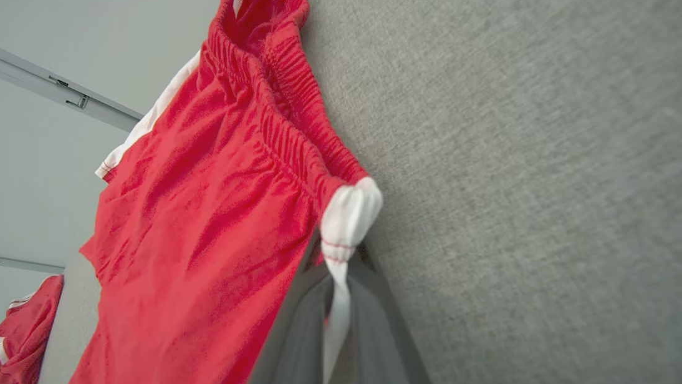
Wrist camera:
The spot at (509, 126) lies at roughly 8.3 cm from the camera.
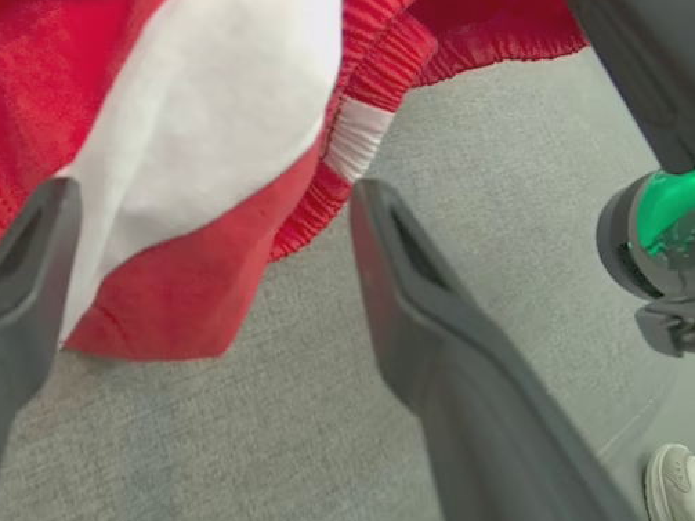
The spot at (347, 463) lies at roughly 20.5 cm from the camera.
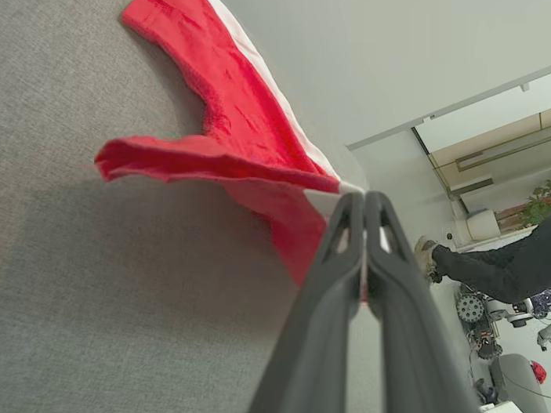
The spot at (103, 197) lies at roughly 23.8 cm from the camera.
